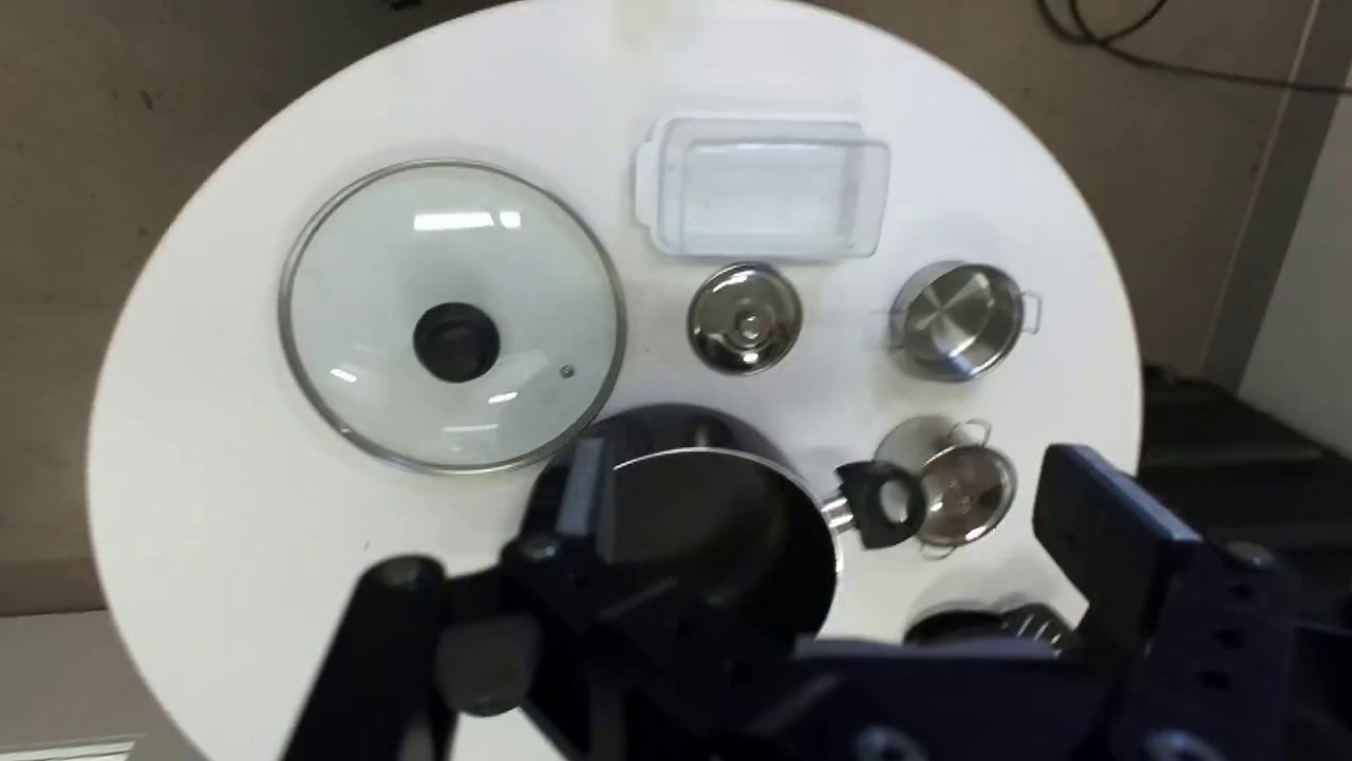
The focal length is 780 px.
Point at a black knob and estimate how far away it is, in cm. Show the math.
Pixel: (457, 345)
Edges: (413, 342), (499, 342)
Apparent size = 499 - 413 = 86 px
Actual size ≈ 5.6 cm
Distance from the camera = focal length * actual size / apparent size = 780 * 5.6 / 86 = 50.8 cm
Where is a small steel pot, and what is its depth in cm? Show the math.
Pixel: (964, 310)
Edges: (965, 262), (965, 379)
Apparent size = 379 - 262 = 117 px
Actual size ≈ 8.7 cm
Distance from the camera = focal length * actual size / apparent size = 780 * 8.7 / 117 = 58.0 cm
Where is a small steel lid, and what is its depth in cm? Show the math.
Pixel: (744, 318)
Edges: (703, 360), (785, 278)
Apparent size = sqrt((785 - 703)^2 + (360 - 278)^2) = 116 px
Actual size ≈ 8.9 cm
Distance from the camera = focal length * actual size / apparent size = 780 * 8.9 / 116 = 59.8 cm
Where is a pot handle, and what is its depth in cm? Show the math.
Pixel: (866, 477)
Edges: (839, 493), (922, 520)
Apparent size = sqrt((922 - 839)^2 + (520 - 493)^2) = 87 px
Actual size ≈ 6.6 cm
Distance from the camera = focal length * actual size / apparent size = 780 * 6.6 / 87 = 59.2 cm
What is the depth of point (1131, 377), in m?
0.654
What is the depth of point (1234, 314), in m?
1.513
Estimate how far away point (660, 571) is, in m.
0.674
